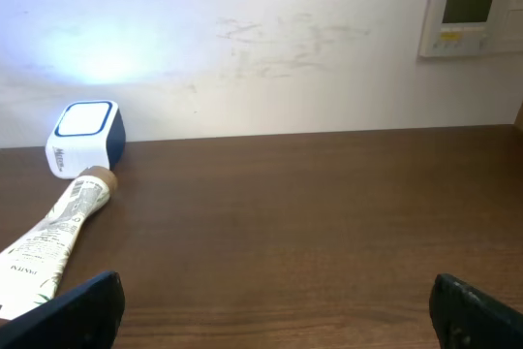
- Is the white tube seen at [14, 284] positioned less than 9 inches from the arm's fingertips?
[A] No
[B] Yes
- [A]
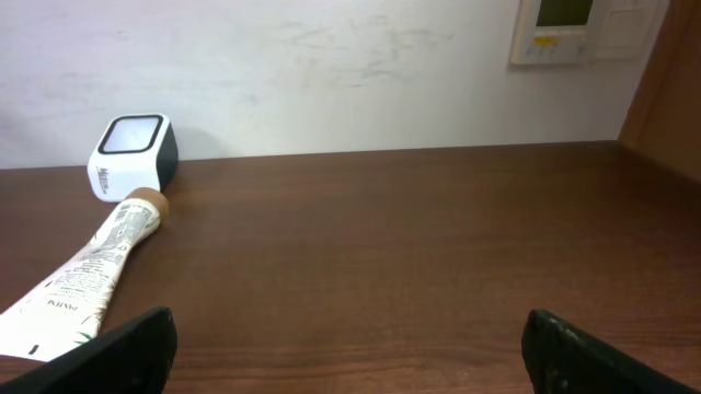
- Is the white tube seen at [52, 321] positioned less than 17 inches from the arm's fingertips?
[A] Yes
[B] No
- [A]
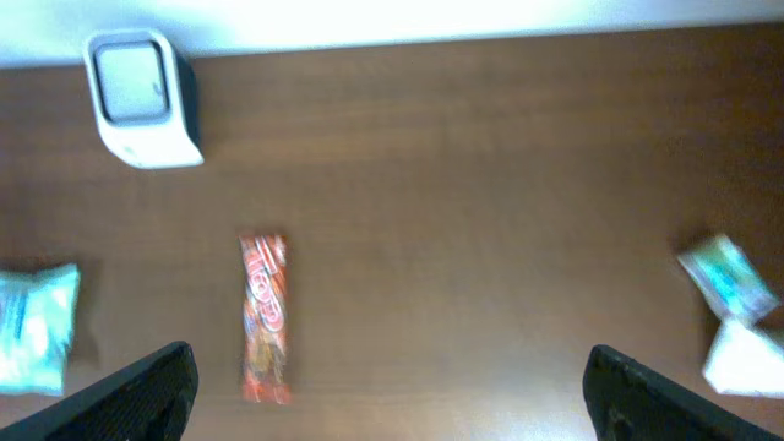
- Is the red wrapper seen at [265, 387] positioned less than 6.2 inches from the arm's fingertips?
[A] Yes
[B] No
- [B]
